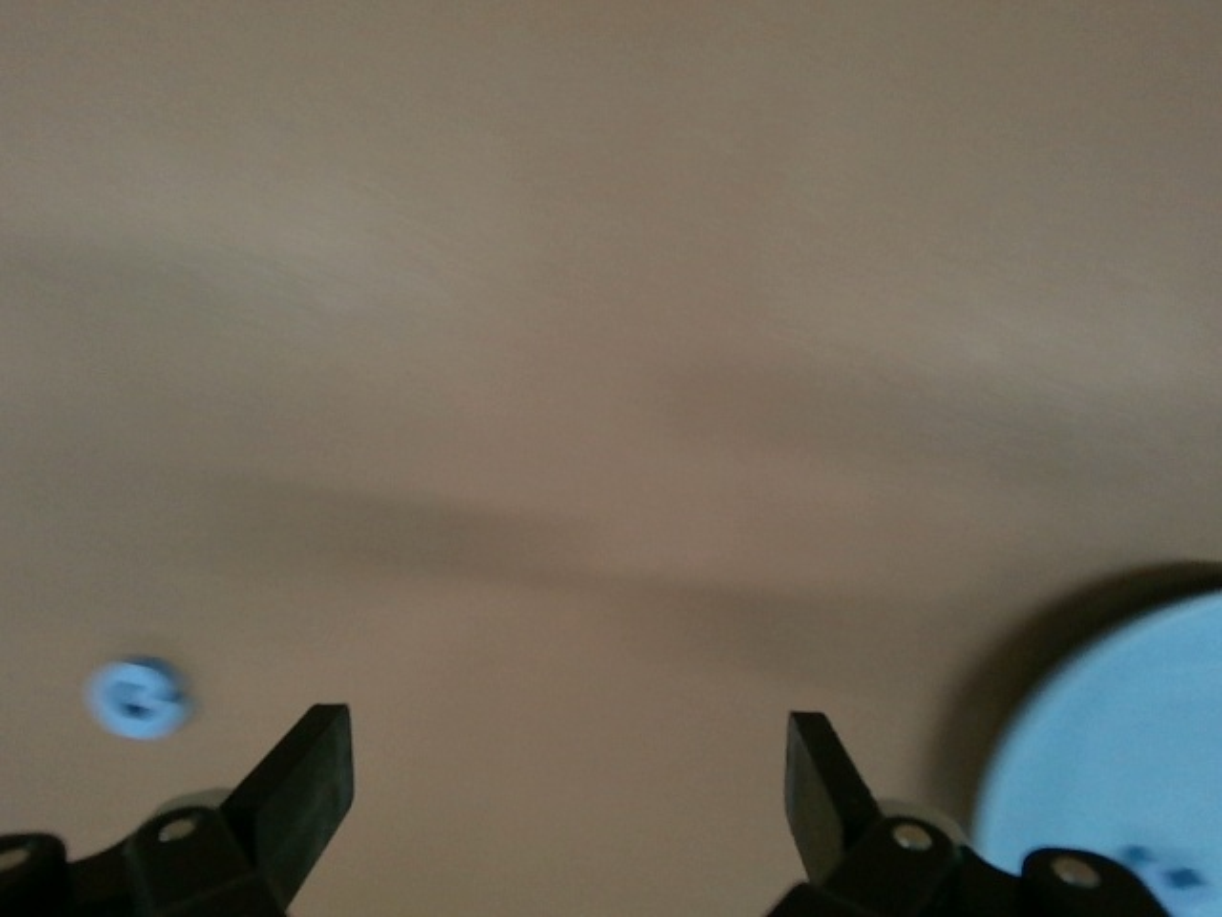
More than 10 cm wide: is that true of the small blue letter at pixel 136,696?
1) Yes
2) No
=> 2
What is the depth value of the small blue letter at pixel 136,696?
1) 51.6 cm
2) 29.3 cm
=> 2
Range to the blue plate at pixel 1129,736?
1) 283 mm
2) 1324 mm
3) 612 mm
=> 1
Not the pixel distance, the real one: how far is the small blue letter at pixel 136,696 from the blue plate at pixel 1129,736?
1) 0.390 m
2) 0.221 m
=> 1
